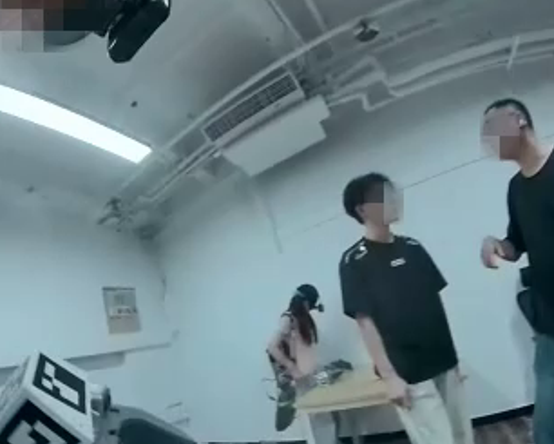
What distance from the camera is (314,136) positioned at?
271.1 cm

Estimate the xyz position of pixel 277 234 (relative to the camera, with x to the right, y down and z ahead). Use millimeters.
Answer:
(10, 127, 2881)

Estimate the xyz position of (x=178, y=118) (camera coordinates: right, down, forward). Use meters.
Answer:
(-0.951, -1.066, 2.728)

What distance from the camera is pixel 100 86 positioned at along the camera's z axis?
2.082 m

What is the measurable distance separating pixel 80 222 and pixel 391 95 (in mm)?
3468

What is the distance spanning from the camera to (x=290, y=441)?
7.235 ft

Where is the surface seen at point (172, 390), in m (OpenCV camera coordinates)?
(-1.316, 2.051, 2.834)

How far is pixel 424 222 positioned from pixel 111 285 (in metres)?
3.335

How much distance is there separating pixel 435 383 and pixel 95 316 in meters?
3.110

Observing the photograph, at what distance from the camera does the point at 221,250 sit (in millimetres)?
3157

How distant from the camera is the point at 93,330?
2.391 m

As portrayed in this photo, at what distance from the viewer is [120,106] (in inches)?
91.59

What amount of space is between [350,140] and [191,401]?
3.530 meters

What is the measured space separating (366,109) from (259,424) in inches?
128.35

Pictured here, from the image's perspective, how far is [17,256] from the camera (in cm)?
207.2

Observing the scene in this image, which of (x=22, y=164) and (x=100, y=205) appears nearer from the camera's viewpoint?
(x=22, y=164)

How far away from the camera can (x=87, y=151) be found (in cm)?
252.4

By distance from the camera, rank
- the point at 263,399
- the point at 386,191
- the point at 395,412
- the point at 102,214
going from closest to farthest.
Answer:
the point at 386,191, the point at 395,412, the point at 263,399, the point at 102,214

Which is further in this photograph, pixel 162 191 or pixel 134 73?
pixel 162 191

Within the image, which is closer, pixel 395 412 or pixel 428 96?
pixel 395 412

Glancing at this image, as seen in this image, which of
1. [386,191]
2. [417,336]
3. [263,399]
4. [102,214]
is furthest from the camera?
[102,214]

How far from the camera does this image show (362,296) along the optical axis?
45.44 inches

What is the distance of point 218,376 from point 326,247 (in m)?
1.909
